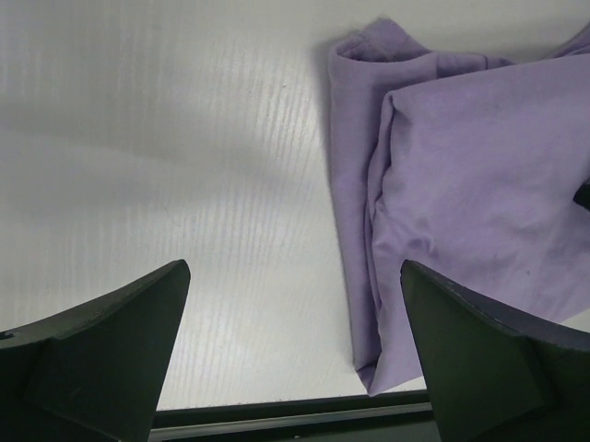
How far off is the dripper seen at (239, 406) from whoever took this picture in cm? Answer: I can't find the dripper in this picture.
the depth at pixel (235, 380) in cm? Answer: 24.0 cm
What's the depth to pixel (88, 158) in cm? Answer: 16.0 cm
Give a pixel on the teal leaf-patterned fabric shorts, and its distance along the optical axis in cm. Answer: I'd need a view that shows the teal leaf-patterned fabric shorts, and this one doesn't.
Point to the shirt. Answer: (461, 184)
